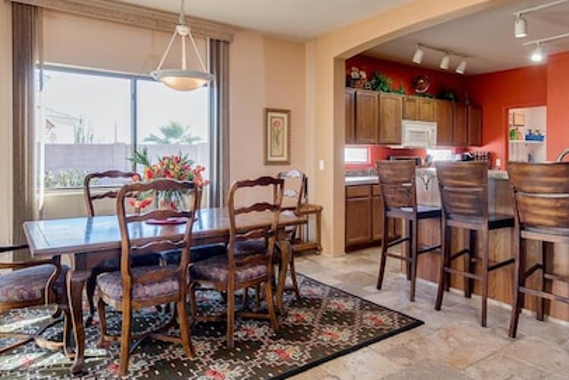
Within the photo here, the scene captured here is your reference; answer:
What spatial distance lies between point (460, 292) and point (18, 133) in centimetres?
420

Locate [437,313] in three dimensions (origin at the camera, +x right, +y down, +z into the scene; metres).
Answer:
(1.24, 0.98, 3.28)

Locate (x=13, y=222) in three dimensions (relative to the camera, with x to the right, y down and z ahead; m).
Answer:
(-2.37, 0.27, 3.67)

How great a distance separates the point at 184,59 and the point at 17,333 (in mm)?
2647

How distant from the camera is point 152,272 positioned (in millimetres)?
2478

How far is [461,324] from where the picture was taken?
306cm

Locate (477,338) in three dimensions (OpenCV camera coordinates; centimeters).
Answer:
(133, 102, 282)

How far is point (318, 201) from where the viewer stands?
17.3 feet

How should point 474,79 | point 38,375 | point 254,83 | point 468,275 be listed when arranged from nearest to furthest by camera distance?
point 38,375 → point 468,275 → point 254,83 → point 474,79

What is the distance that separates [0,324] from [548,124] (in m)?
6.85

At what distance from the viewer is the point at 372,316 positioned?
3.22 meters

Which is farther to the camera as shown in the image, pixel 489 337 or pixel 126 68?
pixel 126 68

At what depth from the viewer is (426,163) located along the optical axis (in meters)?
6.78

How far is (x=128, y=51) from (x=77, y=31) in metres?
0.48

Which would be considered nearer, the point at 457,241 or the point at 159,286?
the point at 159,286

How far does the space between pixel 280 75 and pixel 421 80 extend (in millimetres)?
2784

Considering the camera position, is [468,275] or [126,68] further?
[126,68]

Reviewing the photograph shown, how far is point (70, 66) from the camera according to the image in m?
3.92

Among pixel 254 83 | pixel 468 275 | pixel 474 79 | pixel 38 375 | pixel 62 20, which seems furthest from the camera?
pixel 474 79

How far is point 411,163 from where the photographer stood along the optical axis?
3.45 meters

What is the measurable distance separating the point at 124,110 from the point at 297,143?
7.11 ft

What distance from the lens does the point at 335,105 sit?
4.96 meters

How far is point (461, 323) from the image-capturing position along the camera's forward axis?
121 inches
